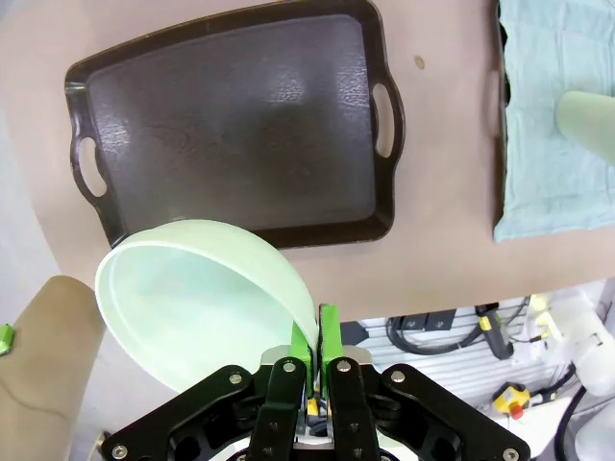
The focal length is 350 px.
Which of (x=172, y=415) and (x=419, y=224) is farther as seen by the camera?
(x=419, y=224)

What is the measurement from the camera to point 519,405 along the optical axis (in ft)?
2.496

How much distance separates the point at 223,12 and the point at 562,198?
1.584 feet

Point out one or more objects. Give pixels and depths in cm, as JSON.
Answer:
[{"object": "tray", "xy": [240, 125], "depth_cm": 38.9}, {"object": "bowl", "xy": [192, 297], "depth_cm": 17.1}]

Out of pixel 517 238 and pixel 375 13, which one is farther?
pixel 517 238

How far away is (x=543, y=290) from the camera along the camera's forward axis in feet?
1.603

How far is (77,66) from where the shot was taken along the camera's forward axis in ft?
1.097

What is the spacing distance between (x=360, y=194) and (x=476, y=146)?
15.9 cm

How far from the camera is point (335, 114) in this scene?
380mm

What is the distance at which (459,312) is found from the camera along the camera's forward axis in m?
0.689

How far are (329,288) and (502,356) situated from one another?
500mm

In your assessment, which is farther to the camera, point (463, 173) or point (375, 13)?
point (463, 173)

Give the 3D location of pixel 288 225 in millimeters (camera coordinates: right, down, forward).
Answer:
(-26, -16, 449)

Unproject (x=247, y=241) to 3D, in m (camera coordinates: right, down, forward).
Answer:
(-0.023, 0.001, 0.130)

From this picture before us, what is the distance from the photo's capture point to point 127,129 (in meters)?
0.393

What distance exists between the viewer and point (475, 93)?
14.16 inches

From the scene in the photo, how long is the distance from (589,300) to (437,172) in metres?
0.611

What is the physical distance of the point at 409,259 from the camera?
471 mm
